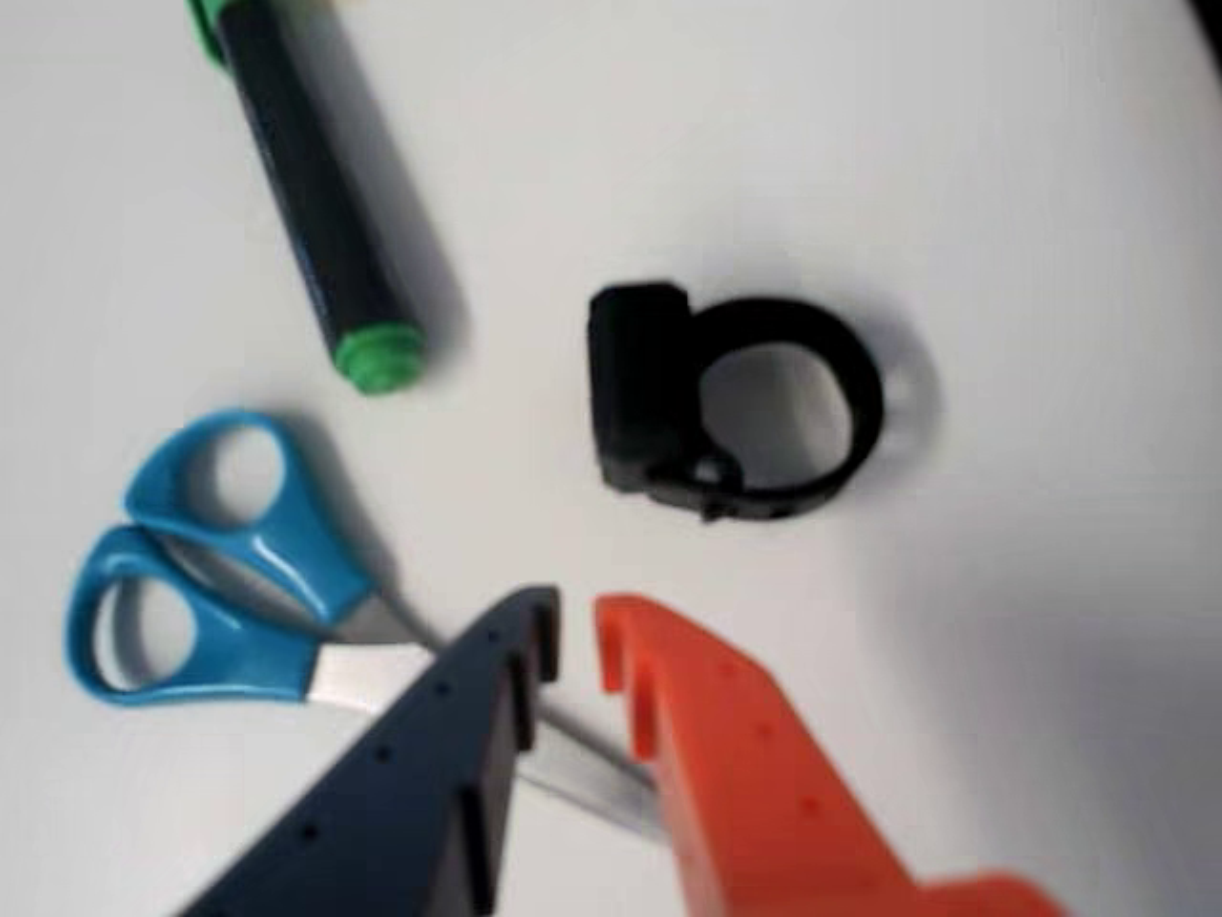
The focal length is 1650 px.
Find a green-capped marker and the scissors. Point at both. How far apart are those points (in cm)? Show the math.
Green-capped marker: at (375, 342), depth ≈ 28.3 cm
Scissors: at (249, 658), depth ≈ 28.7 cm
Gap across the image ≈ 5.9 cm
Depth gap = 28.7 - 28.3 = 0.4 cm
Distance = sqrt(gap across the image^2 + depth gap^2) = sqrt(5.9^2 + 0.4^2) = 5.9 cm
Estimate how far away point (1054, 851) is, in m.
0.279
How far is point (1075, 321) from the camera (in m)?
0.282
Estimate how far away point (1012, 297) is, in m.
0.285
